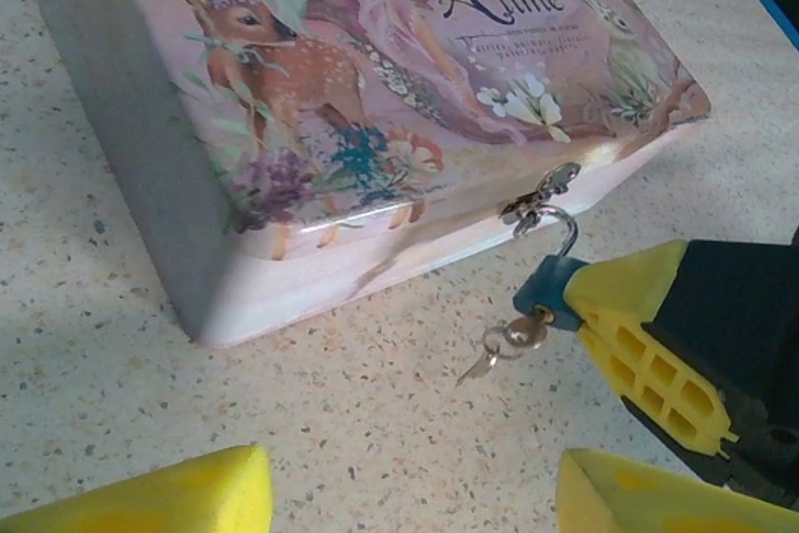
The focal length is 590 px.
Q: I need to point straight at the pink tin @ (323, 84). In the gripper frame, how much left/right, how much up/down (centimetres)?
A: left: 2.7 cm; up: 4.1 cm
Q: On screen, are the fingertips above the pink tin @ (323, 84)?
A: no
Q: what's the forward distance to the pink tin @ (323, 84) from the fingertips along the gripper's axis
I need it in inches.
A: ~4.2 in
